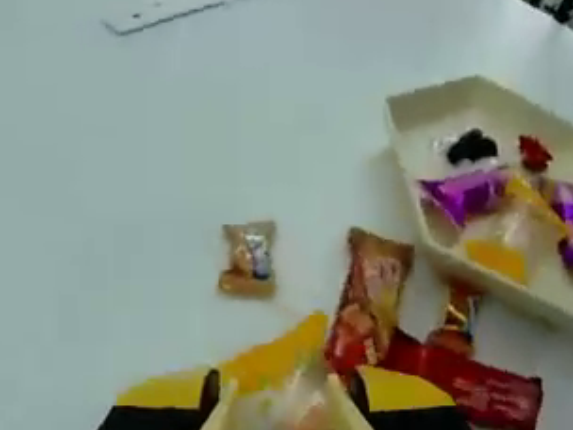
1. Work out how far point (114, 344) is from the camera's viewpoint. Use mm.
Looks like 165 mm.
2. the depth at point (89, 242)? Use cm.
Roughly 19.6 cm from the viewpoint.
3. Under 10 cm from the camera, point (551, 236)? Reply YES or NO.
NO
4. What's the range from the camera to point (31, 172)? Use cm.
Estimated at 22.1 cm.
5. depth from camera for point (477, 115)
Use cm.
The depth is 29.8 cm.
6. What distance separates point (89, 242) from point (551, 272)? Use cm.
Somewhere around 27.1 cm.
